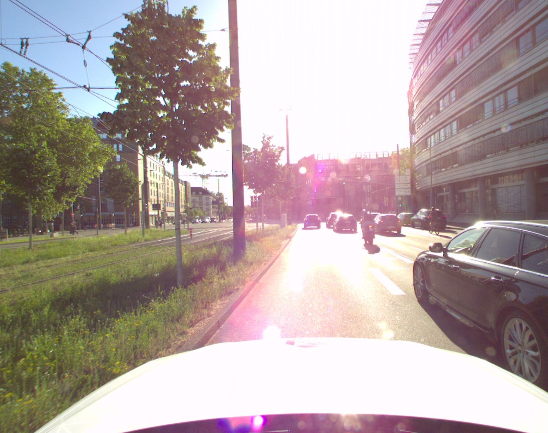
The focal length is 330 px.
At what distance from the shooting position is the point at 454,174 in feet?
106

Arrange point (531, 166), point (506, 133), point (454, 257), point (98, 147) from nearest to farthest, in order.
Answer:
point (454, 257) < point (531, 166) < point (506, 133) < point (98, 147)

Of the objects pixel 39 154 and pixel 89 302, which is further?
pixel 39 154

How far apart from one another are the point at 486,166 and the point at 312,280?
2608 cm

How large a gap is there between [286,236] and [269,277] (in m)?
11.3

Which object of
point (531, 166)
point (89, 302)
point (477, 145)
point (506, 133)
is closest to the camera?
point (89, 302)

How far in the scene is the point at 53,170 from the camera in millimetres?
19159

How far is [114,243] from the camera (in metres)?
22.2

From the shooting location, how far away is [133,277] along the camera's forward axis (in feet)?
27.4

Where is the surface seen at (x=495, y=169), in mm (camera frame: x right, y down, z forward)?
(18059, -3792, 25262)

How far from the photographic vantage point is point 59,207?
48531mm

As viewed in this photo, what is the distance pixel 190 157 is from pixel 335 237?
14.7m

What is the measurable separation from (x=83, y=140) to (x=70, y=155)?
2762 millimetres

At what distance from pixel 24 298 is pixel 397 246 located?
1293 centimetres

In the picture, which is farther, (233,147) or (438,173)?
(438,173)

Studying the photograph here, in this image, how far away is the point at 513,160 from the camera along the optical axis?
75.7 ft

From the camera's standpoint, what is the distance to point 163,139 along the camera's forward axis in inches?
265

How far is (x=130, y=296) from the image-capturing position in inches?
252

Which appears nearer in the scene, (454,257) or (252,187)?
(454,257)

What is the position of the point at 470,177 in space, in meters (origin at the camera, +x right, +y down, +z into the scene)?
(18.40, -3.64, 29.28)

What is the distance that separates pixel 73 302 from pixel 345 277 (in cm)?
548

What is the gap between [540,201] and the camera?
22172mm

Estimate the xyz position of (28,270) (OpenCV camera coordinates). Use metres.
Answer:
(-8.52, 1.85, 12.76)
